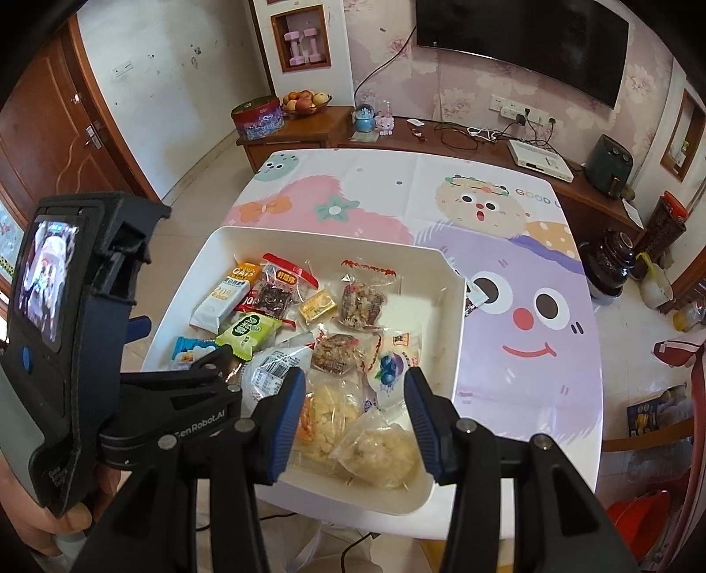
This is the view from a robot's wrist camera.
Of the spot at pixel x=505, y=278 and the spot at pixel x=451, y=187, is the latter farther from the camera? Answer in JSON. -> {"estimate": true}
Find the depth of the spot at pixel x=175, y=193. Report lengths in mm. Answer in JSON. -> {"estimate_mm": 1717}
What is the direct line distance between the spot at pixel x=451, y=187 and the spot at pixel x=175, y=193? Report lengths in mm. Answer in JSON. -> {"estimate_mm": 2184}
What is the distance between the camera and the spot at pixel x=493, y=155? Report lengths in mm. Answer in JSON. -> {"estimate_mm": 1006}
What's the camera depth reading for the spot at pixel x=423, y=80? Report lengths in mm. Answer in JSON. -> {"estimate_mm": 1005}
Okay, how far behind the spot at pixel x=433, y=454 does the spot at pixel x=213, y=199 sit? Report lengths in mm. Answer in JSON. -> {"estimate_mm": 1537}
